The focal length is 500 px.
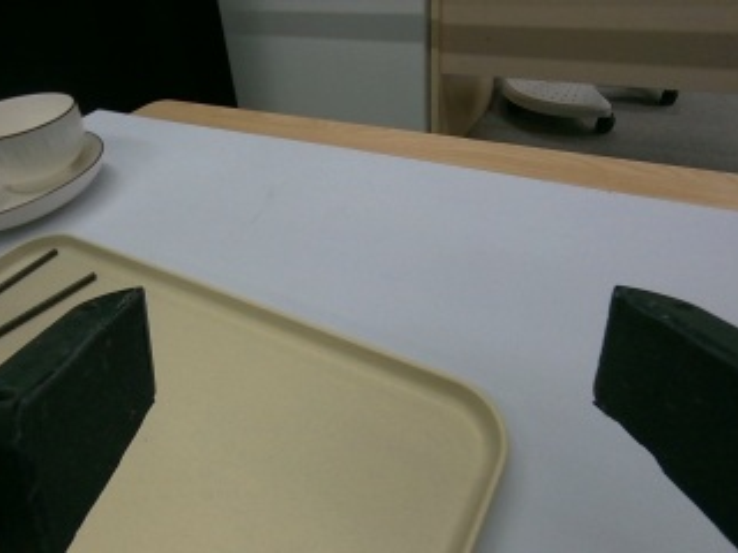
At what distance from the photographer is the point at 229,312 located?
303 millimetres

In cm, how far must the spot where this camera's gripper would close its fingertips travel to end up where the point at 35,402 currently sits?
6.8

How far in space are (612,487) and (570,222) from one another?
19.4 cm

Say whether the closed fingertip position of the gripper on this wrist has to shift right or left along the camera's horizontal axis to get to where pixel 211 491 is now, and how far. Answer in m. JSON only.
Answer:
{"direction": "left", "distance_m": 0.070}

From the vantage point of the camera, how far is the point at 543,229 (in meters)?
0.353

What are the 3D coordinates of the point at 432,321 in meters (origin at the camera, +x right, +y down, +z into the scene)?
(0.036, 0.026, 0.293)

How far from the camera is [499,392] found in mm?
252

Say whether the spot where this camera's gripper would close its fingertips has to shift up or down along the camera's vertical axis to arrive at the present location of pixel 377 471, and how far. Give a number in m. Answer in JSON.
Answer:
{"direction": "down", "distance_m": 0.079}

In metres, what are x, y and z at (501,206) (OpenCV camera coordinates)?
(0.097, -0.052, 0.379)

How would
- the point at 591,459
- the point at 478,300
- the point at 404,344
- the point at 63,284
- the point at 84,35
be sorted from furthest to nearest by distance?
the point at 84,35 > the point at 63,284 > the point at 478,300 > the point at 404,344 > the point at 591,459

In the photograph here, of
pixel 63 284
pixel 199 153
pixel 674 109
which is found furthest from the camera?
pixel 674 109

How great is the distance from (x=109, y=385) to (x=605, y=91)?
215.0 cm

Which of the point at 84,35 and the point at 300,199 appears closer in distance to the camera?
the point at 300,199

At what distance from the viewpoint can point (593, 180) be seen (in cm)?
41.5

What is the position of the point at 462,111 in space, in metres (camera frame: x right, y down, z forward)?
(0.306, -0.546, 1.685)

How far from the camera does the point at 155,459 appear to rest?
0.754ft

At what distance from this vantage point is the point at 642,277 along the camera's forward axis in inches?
12.19

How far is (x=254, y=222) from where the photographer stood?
0.388 m

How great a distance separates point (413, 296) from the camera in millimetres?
310

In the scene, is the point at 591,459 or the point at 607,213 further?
the point at 607,213

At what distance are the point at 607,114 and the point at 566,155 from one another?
1422 mm

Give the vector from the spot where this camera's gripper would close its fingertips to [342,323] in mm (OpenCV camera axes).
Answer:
(-16, 21, 182)

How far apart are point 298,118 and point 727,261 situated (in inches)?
16.55

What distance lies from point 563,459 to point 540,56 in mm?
1267

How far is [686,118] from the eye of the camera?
5.564 feet

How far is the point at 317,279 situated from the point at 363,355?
0.263ft
